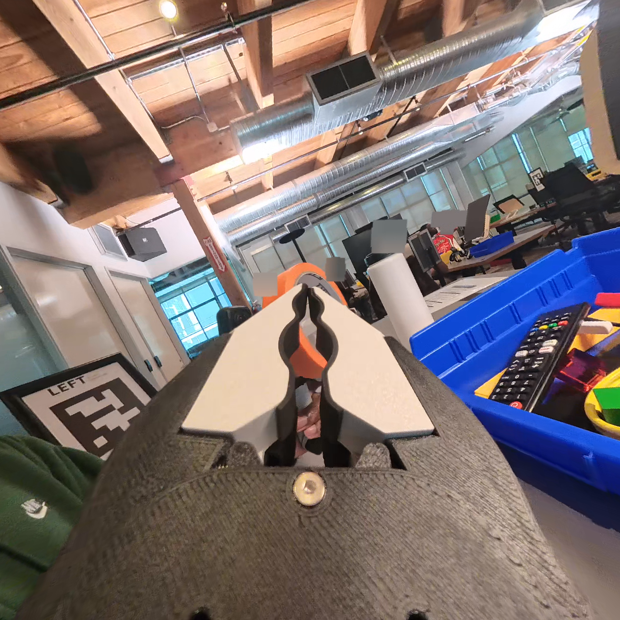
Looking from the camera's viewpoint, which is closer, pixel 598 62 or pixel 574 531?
pixel 574 531

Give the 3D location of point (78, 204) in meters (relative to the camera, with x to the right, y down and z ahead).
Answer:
(-2.546, -1.162, 2.858)

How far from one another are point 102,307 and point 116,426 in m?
2.947

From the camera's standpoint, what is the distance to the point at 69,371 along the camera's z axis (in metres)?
0.616

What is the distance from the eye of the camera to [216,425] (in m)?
0.065

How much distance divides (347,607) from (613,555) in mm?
201

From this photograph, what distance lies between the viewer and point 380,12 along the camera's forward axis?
241.2cm

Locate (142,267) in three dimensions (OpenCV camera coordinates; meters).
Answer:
(-2.675, -0.684, 4.156)

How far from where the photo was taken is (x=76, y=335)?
7.607 feet

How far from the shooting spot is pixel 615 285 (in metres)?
0.318

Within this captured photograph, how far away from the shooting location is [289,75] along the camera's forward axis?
9.969ft

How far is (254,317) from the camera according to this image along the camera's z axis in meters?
0.105

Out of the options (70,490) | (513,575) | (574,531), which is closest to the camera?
(513,575)

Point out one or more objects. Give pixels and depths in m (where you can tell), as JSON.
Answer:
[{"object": "green sleeve", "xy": [36, 496], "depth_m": 0.275}, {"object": "blue bin", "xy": [503, 332], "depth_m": 0.299}, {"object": "tape roll", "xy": [303, 352]}, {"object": "white cylinder", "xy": [399, 295], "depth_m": 0.474}, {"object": "framed black-and-white marker board", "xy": [84, 409], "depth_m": 0.581}, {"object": "black remote control", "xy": [540, 355], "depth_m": 0.244}]

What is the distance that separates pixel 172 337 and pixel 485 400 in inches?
181.40

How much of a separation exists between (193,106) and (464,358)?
3751 mm

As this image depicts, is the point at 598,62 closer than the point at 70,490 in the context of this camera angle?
No

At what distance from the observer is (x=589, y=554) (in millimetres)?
141
